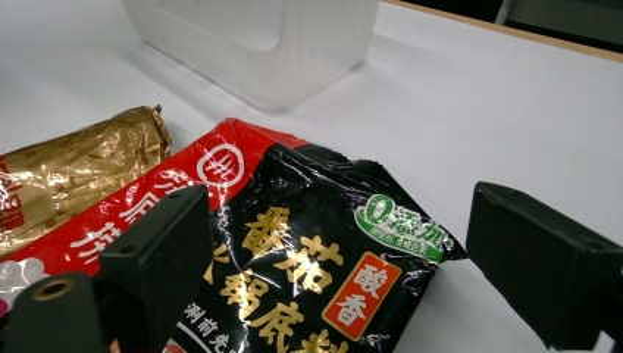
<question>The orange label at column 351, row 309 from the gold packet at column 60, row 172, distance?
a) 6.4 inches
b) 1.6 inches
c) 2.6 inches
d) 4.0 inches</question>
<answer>a)</answer>
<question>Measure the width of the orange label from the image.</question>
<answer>0.6 inches</answer>
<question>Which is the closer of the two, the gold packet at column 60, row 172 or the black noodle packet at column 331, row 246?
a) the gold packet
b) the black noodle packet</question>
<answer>b)</answer>
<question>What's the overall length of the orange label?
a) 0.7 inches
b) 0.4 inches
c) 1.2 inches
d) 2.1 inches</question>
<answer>c)</answer>
